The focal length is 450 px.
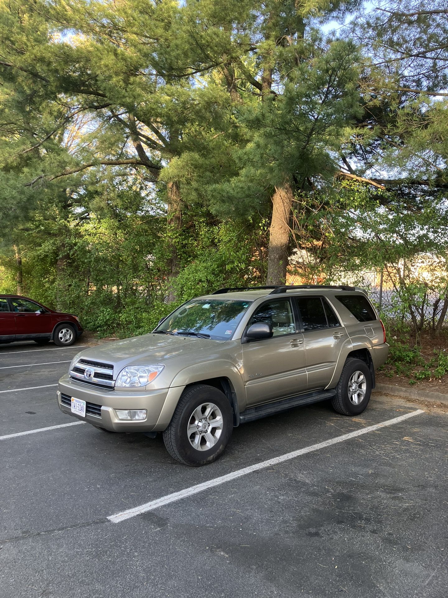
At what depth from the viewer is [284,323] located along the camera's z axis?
557 cm

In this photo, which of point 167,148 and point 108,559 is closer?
point 108,559

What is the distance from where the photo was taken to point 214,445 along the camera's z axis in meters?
4.52

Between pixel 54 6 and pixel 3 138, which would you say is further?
pixel 3 138

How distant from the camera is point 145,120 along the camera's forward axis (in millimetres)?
10578

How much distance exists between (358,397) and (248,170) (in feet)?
15.6

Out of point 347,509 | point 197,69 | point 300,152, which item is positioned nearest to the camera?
point 347,509

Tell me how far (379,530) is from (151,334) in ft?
11.2

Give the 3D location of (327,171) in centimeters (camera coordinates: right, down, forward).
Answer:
(197, -242, 861)

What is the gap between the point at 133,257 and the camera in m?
13.8

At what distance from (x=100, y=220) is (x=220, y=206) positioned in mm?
6158

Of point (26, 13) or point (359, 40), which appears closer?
point (359, 40)

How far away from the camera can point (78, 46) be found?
10305mm

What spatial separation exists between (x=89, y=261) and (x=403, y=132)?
33.2 ft

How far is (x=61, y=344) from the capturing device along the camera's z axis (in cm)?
1367

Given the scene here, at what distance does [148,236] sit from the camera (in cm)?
1334

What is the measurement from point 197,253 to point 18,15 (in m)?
6.87

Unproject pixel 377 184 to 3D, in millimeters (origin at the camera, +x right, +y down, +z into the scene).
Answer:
(3240, -2406, 9531)

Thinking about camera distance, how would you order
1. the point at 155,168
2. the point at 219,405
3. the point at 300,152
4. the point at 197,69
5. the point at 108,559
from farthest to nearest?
1. the point at 155,168
2. the point at 197,69
3. the point at 300,152
4. the point at 219,405
5. the point at 108,559

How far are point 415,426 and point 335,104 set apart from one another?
15.4 feet

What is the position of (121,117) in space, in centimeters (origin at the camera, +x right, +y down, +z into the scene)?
(-267, -469, 1171)

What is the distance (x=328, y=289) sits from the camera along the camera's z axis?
6.47 metres

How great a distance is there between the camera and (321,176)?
8.92m
